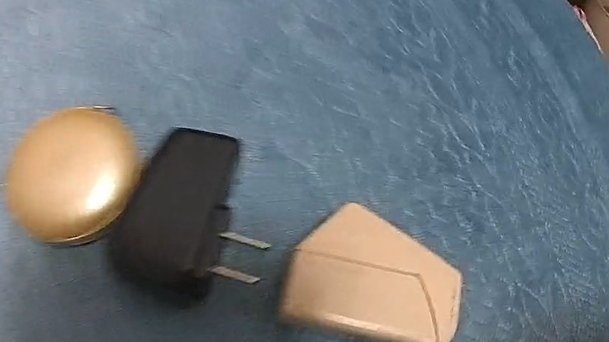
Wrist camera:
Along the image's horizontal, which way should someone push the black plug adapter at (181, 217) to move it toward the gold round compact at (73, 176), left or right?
Left

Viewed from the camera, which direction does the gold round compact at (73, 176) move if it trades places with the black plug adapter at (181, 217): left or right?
Right

